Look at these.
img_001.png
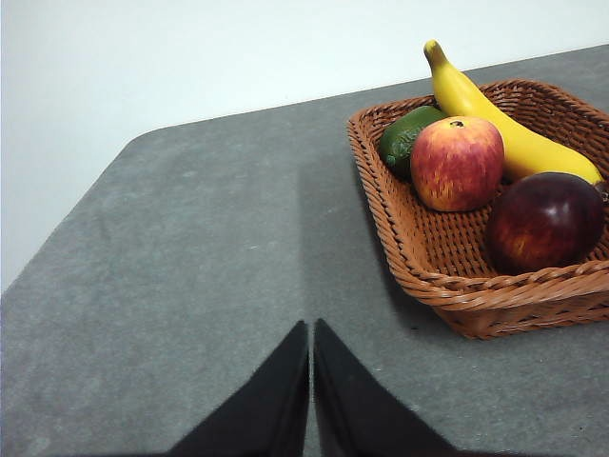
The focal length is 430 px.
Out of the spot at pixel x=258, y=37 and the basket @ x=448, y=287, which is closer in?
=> The basket @ x=448, y=287.
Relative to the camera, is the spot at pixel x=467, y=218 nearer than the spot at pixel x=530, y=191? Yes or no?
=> No.
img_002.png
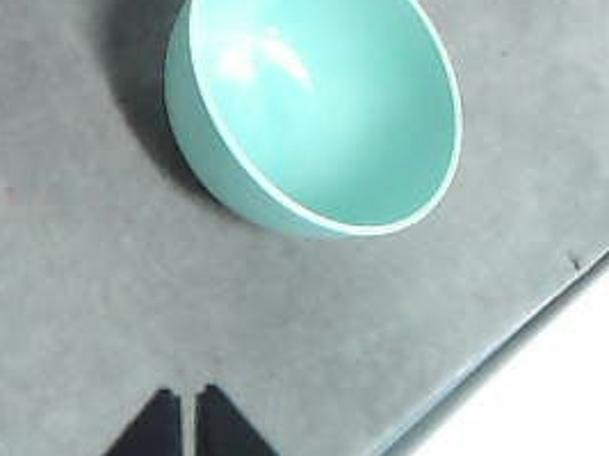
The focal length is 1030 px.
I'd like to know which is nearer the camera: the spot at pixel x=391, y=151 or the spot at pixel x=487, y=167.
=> The spot at pixel x=391, y=151.
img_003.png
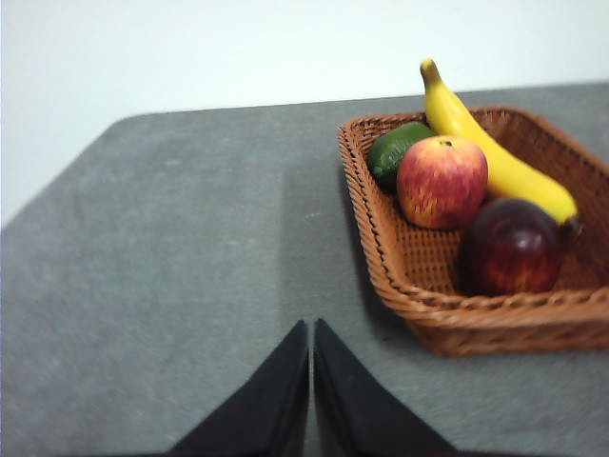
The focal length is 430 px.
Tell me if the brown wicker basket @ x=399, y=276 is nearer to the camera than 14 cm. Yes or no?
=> No.
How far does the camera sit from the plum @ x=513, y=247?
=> 24.7 cm.
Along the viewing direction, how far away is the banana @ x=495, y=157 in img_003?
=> 36.6 cm.
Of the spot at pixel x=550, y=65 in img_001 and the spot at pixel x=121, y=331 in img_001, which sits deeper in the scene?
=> The spot at pixel x=550, y=65 in img_001.
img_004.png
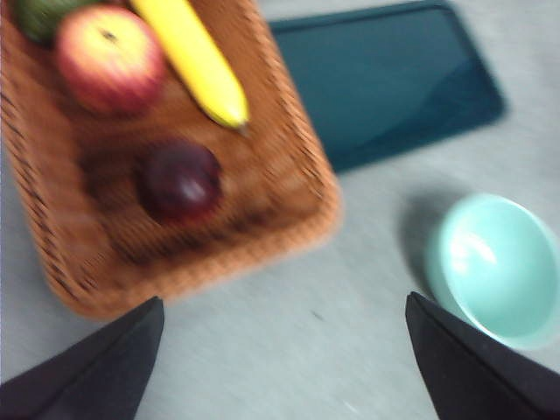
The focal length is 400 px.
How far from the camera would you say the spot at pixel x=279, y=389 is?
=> 30.5 cm.
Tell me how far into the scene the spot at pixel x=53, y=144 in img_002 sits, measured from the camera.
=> 35.9 cm.
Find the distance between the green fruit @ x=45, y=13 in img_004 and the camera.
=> 27.5 cm.
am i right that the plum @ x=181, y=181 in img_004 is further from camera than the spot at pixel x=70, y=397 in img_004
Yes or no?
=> Yes.
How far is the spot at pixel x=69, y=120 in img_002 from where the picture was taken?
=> 36.6 cm.
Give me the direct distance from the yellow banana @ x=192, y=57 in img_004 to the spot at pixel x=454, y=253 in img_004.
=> 29.1 cm.
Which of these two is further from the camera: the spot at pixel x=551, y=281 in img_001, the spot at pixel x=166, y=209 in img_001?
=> The spot at pixel x=166, y=209 in img_001.
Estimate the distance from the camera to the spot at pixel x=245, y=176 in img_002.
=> 34.4 cm.
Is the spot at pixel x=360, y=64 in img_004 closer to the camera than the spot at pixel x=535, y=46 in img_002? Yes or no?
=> Yes.
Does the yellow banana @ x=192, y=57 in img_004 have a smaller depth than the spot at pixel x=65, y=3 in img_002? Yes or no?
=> Yes.
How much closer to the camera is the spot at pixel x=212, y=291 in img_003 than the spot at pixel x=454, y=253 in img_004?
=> 6.3 cm.
